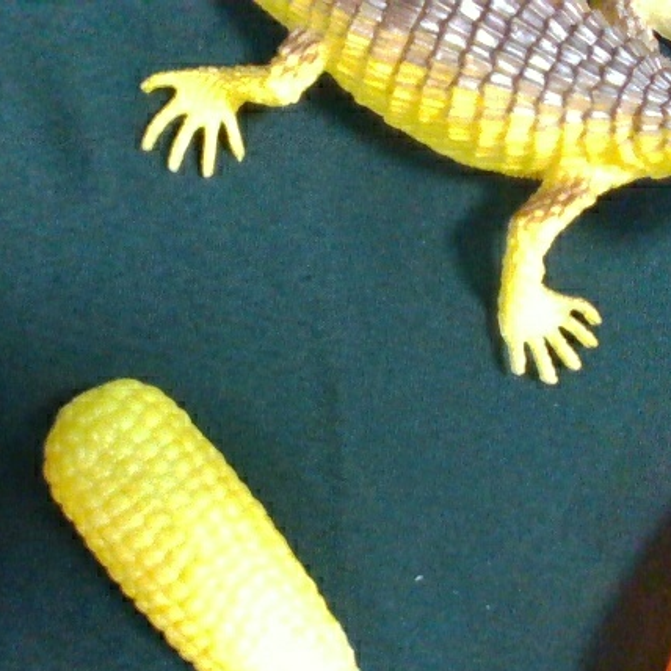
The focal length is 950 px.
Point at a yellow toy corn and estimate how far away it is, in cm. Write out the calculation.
Position in the image: (203, 554)
Edge pixels: (145, 614), (269, 516)
Size in the image = √((269 - 145)² + (614 - 516)²) = 158 px
Real size ≈ 3.4 cm
Distance from the camera = focal length · real size / size in the image = 950 · 3.4 / 158 = 20.4 cm
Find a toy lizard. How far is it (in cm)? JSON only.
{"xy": [500, 79], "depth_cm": 19.6}
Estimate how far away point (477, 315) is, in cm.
22.7
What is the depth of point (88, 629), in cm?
22.8
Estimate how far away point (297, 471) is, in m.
0.228
